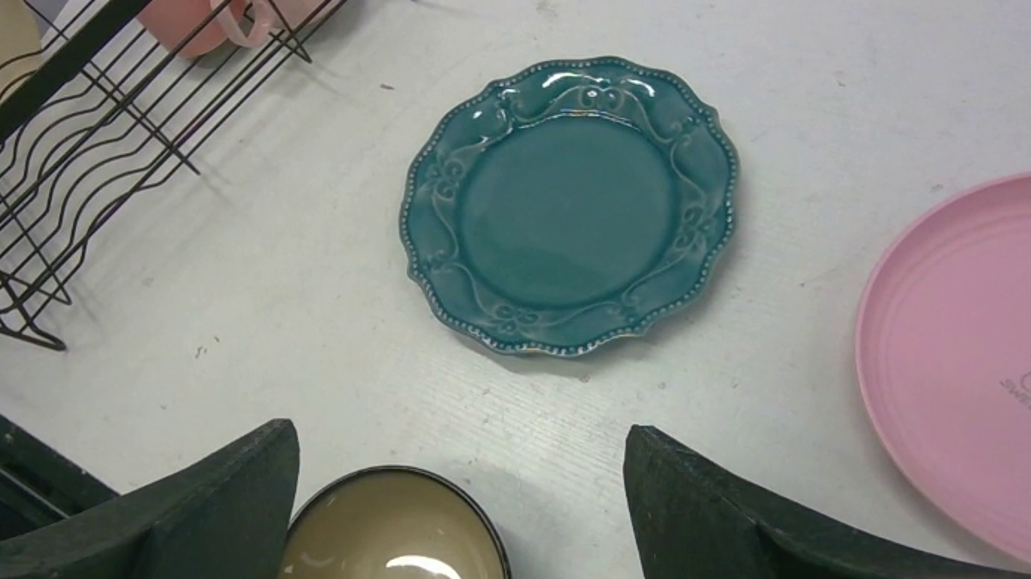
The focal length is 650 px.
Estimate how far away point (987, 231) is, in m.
0.330
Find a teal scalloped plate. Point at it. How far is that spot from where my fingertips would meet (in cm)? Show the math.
Where the fingertips would meet: pixel (458, 435), depth ~ 14.9 cm
Teal scalloped plate: pixel (571, 201), depth ~ 40.2 cm
Forward = object depth - fingertip depth = 40.2 - 14.9 = 25.3 cm
Right of the fingertips ~ 6.5 cm
Down from the fingertips ~ -11.4 cm
Total distance = sqrt(forward**2 + right**2 + down**2) = sqrt(25.3**2 + 6.5**2 + (-11.4)**2) = 28.5 cm
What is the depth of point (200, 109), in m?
0.522
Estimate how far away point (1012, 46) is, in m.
0.367
